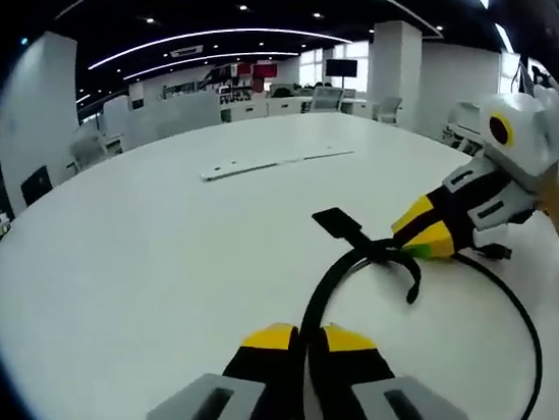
more distant: the spot at (477,252) or the spot at (426,347) - the spot at (477,252)
z offset the spot at (245,154) from the spot at (144,279) - 275 millimeters
the spot at (358,221) depth (from camera) - 211 millimeters
measured depth of the spot at (366,299) - 131 millimeters
the spot at (460,140) camera depth - 1531 millimeters
spatial distance the spot at (366,299) to the spot at (144,279) - 182 millimeters
